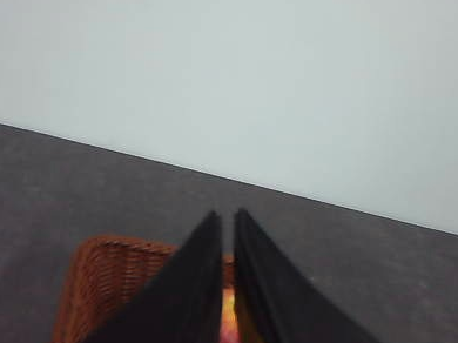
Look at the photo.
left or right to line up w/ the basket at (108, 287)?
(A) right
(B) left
(B)
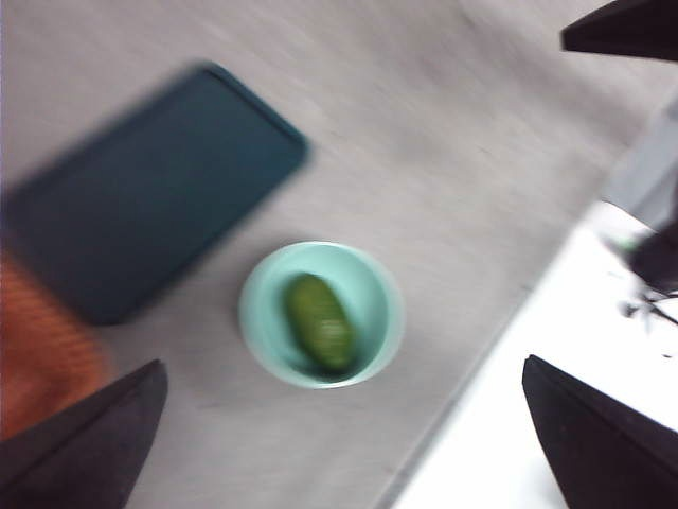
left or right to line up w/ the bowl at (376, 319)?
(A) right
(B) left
(A)
